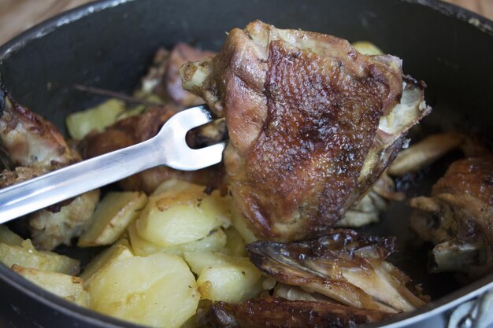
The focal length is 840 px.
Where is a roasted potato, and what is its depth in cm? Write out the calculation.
Position in the image: (182, 215)
Edges: (135, 226), (228, 204)
Span in pixels = √((228 − 135)² + (226 − 204)²) = 96 px
Real span ≈ 5.1 cm
Distance = focal length × real span / span in pixels = 840 × 5.1 / 96 = 44.6 cm
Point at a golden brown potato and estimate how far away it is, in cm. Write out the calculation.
Position in the image: (57, 284)
Edges: (12, 266), (88, 296)
Span in pixels = √((88 − 12)² + (296 − 266)²) = 82 px
Real span ≈ 3.9 cm
Distance = focal length × real span / span in pixels = 840 × 3.9 / 82 = 40.0 cm
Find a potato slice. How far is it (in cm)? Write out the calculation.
Position in the image: (177, 249)
Edges: (131, 245), (225, 243)
Span in pixels = √((225 − 131)² + (245 − 243)²) = 94 px
Real span ≈ 5.0 cm
Distance = focal length × real span / span in pixels = 840 × 5.0 / 94 = 44.7 cm
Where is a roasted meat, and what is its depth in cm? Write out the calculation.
Position in the image: (304, 124)
Edges: (228, 35), (363, 195)
Span in pixels = √((363 − 228)² + (195 − 35)²) = 209 px
Real span ≈ 10.4 cm
Distance = focal length × real span / span in pixels = 840 × 10.4 / 209 = 41.8 cm
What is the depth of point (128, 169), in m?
0.422
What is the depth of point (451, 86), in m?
0.529
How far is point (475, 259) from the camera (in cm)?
43.3
